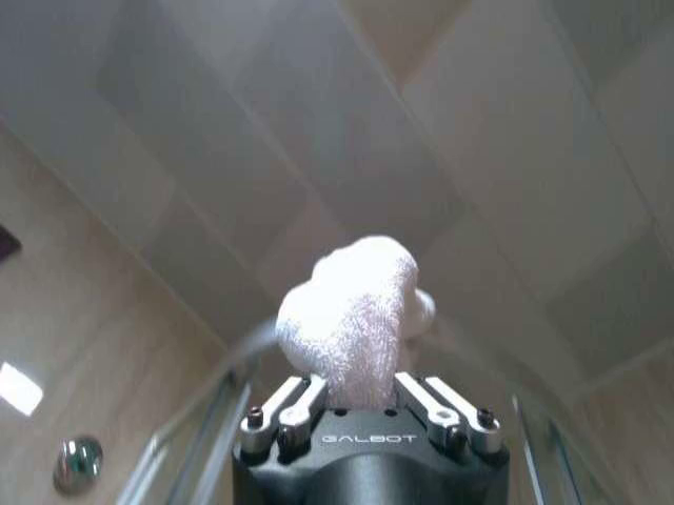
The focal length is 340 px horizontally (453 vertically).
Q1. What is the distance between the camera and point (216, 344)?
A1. About 1226 millimetres.

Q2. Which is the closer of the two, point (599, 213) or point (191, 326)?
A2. Point (599, 213).

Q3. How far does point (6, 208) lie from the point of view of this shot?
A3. About 951 millimetres.

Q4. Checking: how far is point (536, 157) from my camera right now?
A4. About 813 millimetres.

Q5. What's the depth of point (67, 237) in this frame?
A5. About 1032 millimetres.

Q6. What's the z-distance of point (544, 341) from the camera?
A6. About 998 millimetres.

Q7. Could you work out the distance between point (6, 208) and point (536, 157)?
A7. About 1407 millimetres.

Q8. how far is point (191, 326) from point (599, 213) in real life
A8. About 1238 millimetres.

